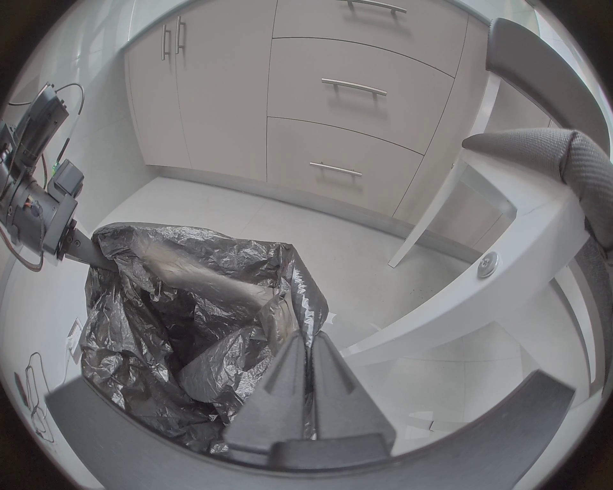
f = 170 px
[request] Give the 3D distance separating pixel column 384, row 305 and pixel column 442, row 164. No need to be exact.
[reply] 430 mm
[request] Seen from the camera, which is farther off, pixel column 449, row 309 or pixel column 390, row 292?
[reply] Pixel column 390, row 292
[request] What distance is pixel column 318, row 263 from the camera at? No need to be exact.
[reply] 500 mm
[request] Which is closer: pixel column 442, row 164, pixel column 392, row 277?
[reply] Pixel column 442, row 164
